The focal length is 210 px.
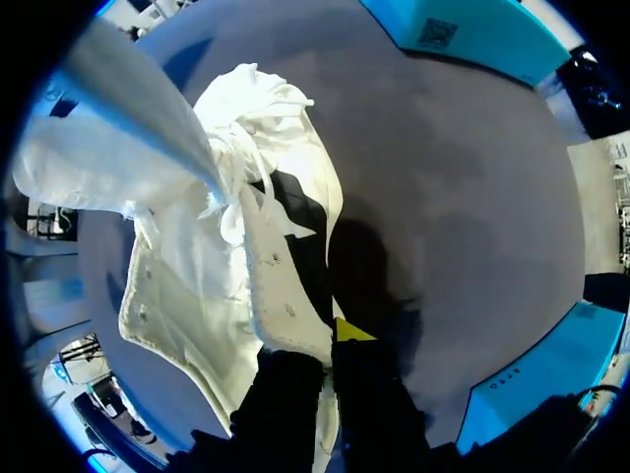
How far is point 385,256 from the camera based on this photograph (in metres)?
0.16

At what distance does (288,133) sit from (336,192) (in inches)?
2.48

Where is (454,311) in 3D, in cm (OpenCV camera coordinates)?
(11.5, 6.4, 15.7)

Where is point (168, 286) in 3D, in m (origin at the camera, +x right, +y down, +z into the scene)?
(-0.166, 0.046, 0.165)

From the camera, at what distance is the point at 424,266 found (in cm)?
15.8

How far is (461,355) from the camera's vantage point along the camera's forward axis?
0.16m

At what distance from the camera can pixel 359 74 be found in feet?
0.52

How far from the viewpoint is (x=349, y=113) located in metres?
0.16

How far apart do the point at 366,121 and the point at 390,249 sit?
0.11 metres

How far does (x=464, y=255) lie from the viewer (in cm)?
15.7

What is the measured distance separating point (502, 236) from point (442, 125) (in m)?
0.12

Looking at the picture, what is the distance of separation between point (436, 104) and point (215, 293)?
28.4 cm

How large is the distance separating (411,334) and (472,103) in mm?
255

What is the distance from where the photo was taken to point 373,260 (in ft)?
0.52

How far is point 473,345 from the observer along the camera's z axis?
15.6 centimetres

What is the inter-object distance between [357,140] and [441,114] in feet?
0.32

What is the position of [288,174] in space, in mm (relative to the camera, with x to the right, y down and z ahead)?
(-31, -52, 152)

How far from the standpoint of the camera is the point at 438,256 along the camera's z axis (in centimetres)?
15.8
